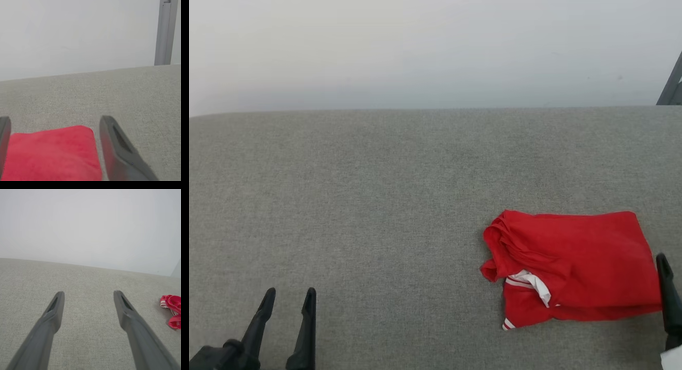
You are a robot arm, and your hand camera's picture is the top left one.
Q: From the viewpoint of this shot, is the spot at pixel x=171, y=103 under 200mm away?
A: no
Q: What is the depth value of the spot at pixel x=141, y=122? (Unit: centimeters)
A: 31
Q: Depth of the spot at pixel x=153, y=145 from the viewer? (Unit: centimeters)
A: 27
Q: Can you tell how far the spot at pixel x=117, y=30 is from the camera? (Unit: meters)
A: 0.62
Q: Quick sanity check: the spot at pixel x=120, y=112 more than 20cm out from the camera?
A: yes
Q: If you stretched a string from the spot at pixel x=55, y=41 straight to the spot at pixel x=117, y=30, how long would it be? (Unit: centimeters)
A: 17
